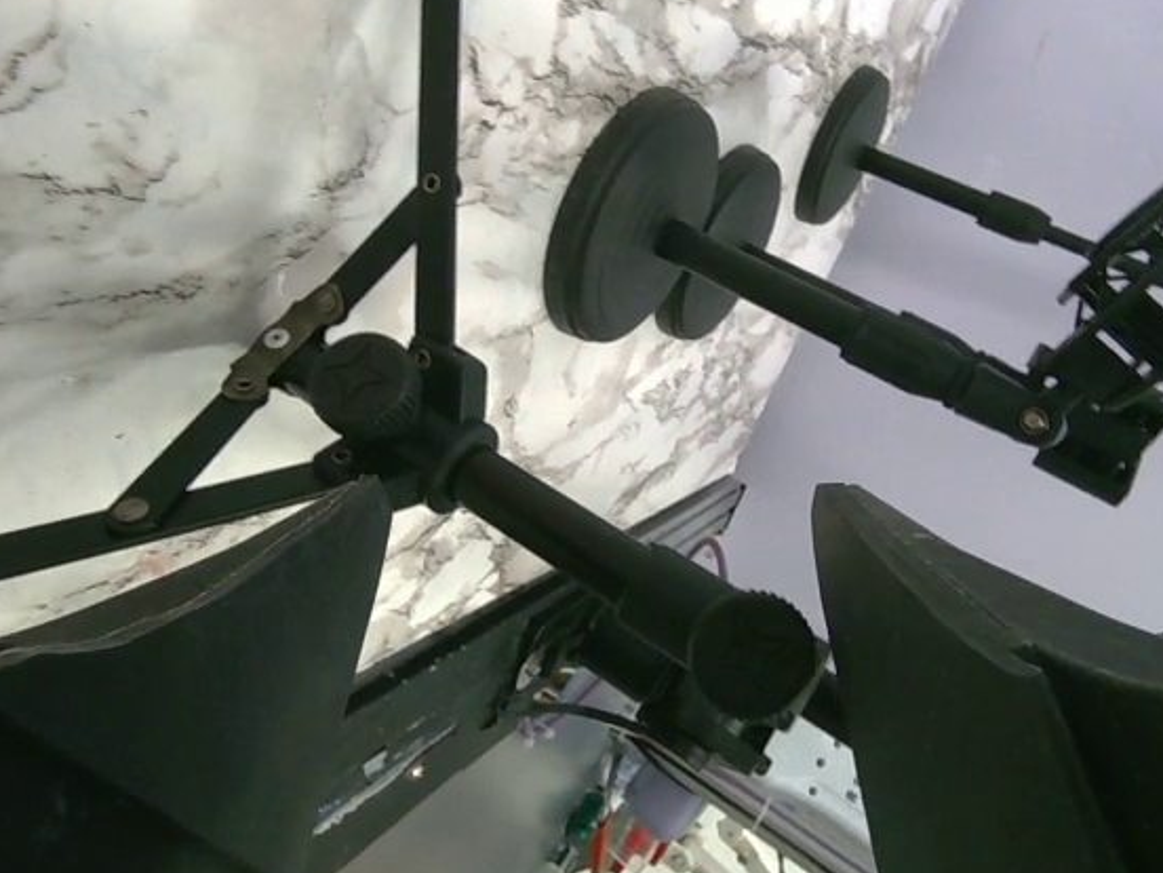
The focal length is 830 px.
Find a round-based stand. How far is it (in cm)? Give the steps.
Position in the image: (645, 173)
Edge pixels: (576, 337), (684, 96)
Size in the image = sqrt((684 - 576)**2 + (337 - 96)**2) = 264 px
Actual size ~ 10.4 cm
Depth = focal length * actual size / size in the image = 830 * 10.4 / 264 = 32.7 cm
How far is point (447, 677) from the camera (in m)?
0.43
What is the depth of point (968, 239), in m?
0.75
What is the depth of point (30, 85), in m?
0.14
